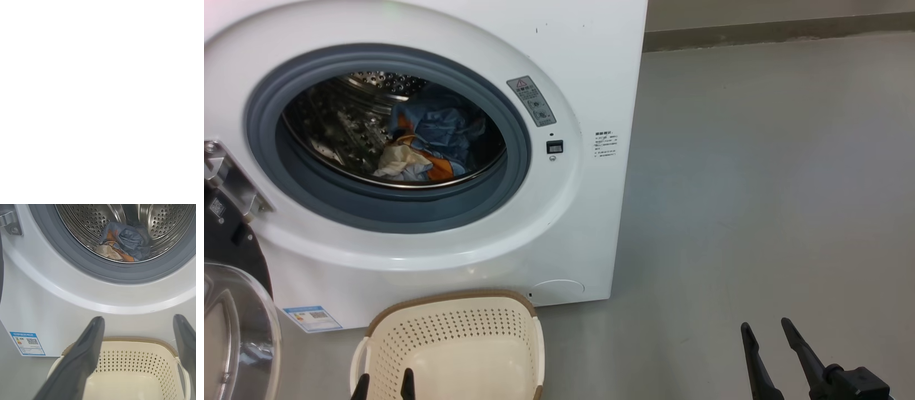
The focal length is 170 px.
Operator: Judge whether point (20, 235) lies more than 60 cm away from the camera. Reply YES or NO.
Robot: NO
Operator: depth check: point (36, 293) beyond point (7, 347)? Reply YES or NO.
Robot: NO
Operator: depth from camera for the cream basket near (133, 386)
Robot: Around 46.2 cm.
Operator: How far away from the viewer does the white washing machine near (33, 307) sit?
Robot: Somewhere near 39.9 cm.
